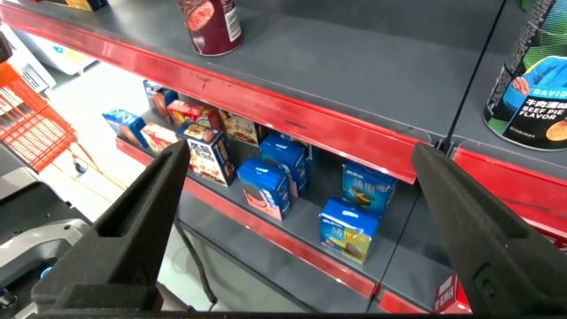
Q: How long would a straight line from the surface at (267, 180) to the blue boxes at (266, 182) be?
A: 5 millimeters
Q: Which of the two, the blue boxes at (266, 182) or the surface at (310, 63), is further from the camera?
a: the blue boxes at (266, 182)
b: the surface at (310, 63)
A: a
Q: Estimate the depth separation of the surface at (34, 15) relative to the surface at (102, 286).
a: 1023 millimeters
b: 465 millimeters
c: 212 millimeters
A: b
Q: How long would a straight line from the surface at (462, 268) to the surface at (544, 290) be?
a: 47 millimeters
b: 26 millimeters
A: b
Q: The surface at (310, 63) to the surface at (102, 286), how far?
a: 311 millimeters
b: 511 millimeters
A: a
